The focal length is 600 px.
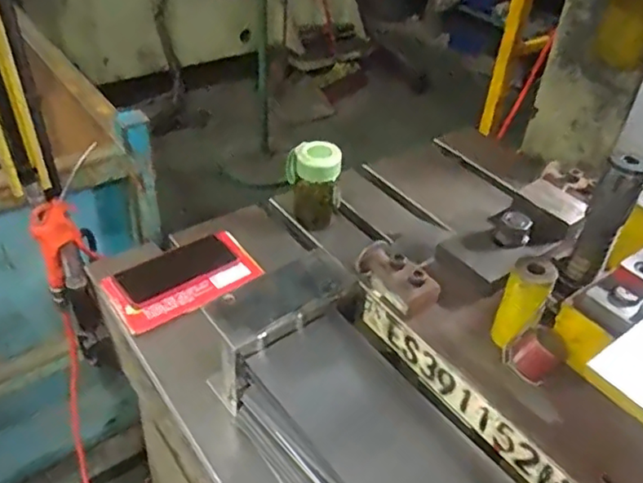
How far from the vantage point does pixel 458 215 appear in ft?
3.592

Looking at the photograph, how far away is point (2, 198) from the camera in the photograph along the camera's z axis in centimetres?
98.4

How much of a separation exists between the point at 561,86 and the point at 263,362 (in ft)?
2.552

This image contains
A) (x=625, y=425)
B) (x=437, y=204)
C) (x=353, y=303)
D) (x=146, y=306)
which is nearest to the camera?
(x=625, y=425)

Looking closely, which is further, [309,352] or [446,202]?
[446,202]

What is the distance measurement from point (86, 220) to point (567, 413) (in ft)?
3.109

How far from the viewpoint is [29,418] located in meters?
1.408

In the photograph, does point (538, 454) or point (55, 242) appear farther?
point (55, 242)

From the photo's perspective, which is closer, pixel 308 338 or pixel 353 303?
pixel 308 338

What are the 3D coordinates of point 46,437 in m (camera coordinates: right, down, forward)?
(-0.665, 0.474, 1.459)

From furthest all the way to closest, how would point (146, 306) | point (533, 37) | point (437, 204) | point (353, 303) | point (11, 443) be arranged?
1. point (11, 443)
2. point (533, 37)
3. point (437, 204)
4. point (146, 306)
5. point (353, 303)

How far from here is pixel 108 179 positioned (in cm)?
110.5

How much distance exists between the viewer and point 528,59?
1.299 meters

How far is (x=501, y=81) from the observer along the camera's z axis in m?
1.330

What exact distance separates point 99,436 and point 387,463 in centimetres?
124.5

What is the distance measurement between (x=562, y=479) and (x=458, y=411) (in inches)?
4.65

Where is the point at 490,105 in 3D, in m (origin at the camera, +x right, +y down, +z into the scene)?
(0.383, -0.309, 1.373)

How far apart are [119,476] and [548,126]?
1.433 meters

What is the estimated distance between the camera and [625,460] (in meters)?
0.514

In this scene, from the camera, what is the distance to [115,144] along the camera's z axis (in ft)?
3.527

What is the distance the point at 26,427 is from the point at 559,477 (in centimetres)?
128.4

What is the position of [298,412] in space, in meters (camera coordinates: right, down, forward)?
(-0.023, 0.169, 0.597)

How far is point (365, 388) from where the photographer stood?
0.602m
